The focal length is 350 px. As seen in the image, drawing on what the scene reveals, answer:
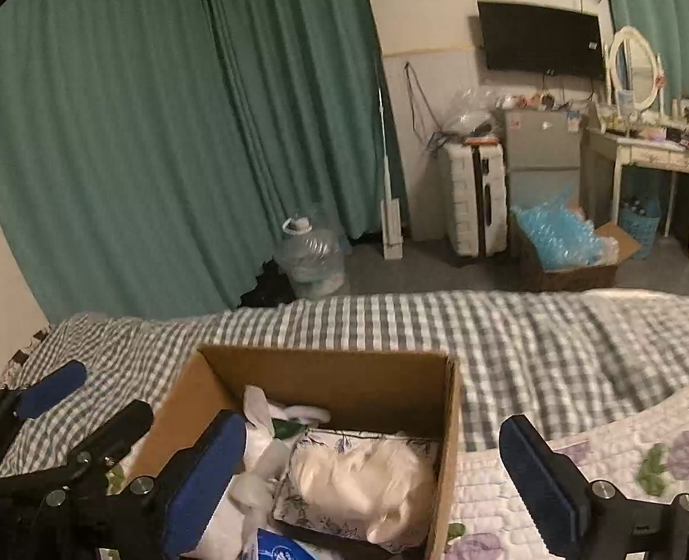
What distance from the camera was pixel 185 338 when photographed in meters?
0.49

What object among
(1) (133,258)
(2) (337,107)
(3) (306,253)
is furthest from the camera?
(2) (337,107)

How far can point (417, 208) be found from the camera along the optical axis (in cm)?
197.6

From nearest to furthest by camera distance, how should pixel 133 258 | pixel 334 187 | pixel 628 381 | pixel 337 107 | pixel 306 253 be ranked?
1. pixel 628 381
2. pixel 133 258
3. pixel 306 253
4. pixel 337 107
5. pixel 334 187

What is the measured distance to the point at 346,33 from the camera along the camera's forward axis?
1562 millimetres

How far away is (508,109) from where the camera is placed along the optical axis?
1.28 m

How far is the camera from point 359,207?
2100mm

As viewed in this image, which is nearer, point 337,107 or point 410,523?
point 410,523

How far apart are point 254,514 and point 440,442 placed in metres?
0.15

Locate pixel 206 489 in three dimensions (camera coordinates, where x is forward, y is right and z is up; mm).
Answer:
(77, -40, -56)

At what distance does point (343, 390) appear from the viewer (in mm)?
252

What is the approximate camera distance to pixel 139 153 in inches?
44.45

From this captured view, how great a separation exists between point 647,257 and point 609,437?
1853 mm

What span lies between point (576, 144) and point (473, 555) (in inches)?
67.44

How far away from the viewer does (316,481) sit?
0.21 m

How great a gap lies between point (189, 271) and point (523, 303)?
137.4 centimetres

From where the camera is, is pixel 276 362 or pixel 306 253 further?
pixel 306 253

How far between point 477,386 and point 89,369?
61.2 centimetres

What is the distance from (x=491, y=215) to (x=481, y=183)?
0.544 ft

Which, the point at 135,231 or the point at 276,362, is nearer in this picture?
the point at 276,362

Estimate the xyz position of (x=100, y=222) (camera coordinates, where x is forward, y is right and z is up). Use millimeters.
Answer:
(958, -833, 221)

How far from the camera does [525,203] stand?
145.7 cm

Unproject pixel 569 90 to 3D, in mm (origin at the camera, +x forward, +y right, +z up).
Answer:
(1390, 1179, 1089)
